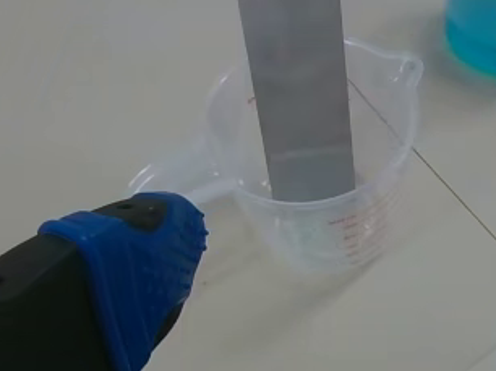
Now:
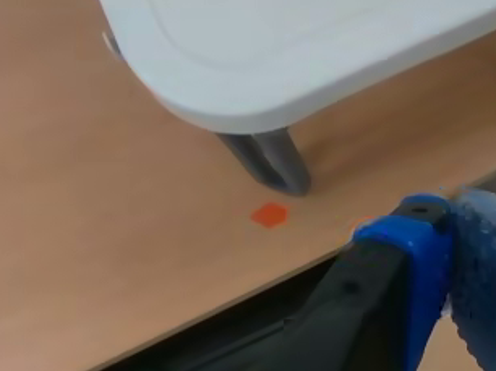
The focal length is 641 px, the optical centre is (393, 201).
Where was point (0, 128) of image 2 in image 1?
out of view
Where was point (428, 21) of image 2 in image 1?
out of view
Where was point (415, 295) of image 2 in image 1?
on the gripper
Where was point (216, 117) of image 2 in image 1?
out of view
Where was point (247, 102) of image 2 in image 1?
out of view
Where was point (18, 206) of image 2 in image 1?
out of view
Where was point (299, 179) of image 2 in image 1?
out of view
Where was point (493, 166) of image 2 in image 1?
out of view
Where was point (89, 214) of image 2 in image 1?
out of view
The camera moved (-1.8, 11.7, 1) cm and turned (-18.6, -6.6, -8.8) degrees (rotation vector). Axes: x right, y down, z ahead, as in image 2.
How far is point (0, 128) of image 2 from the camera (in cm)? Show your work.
In image 1: out of view, so can't triangulate
Depth by eye ≈ 51.0 cm
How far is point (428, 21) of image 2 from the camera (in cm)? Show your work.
In image 1: out of view, so can't triangulate
Depth by eye ≈ 29.0 cm
